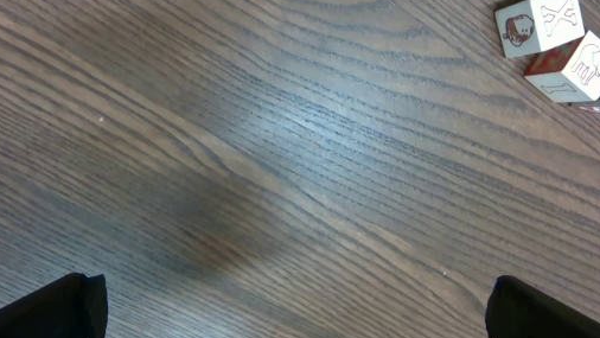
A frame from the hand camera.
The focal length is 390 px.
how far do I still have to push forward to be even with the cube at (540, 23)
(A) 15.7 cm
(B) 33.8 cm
(A)
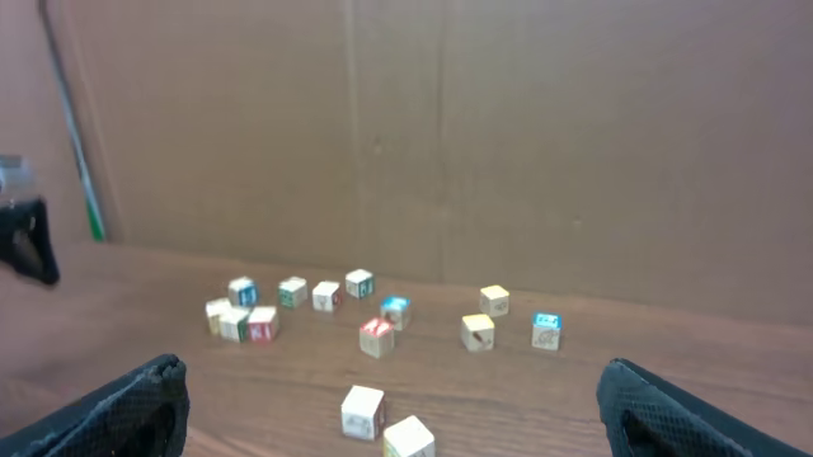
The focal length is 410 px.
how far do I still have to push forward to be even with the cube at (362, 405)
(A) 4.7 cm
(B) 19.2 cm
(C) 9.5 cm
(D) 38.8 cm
(B)
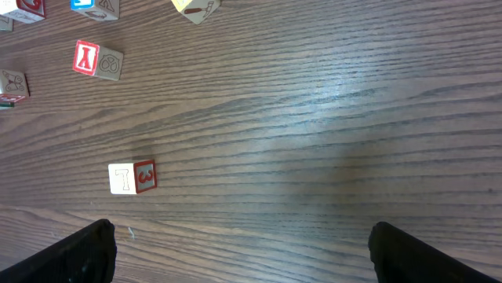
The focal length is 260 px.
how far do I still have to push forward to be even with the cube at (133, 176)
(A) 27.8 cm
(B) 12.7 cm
(B)
